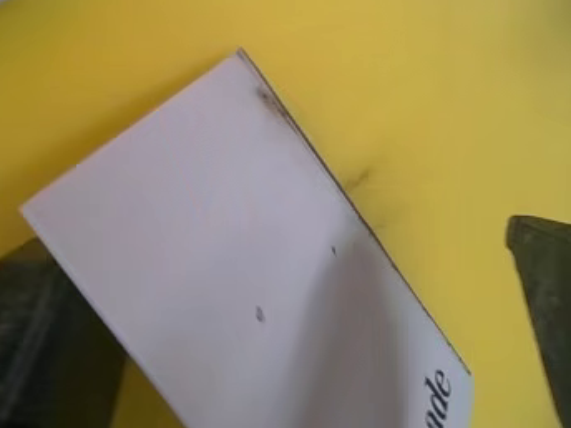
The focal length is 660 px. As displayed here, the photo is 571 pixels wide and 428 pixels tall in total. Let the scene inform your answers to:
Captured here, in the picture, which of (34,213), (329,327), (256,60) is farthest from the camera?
(256,60)

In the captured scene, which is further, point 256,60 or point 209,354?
point 256,60

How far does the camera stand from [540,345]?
9.5 centimetres

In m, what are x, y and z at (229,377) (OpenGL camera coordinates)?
(-0.007, -0.021, -0.083)

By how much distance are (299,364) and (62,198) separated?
0.042 m

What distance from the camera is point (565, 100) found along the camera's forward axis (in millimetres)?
225

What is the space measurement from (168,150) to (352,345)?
4.4cm

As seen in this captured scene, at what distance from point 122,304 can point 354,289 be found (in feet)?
0.175

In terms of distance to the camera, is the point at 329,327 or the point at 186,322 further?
the point at 329,327

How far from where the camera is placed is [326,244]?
0.116m

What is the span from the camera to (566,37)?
0.235 m

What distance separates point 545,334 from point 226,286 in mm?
45

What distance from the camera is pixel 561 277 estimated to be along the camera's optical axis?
0.292ft

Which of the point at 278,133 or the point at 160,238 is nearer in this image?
the point at 160,238

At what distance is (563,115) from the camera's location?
0.222 meters

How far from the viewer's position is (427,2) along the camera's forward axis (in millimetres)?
191

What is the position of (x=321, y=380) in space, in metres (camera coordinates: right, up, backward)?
(0.005, -0.025, -0.098)

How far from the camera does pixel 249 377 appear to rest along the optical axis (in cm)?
8.6

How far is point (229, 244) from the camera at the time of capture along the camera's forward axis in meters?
0.095

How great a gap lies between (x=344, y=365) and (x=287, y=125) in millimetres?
49

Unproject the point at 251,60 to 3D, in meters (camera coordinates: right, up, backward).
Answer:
(-0.007, 0.032, -0.137)

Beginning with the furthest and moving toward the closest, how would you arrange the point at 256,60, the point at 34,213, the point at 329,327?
1. the point at 256,60
2. the point at 329,327
3. the point at 34,213
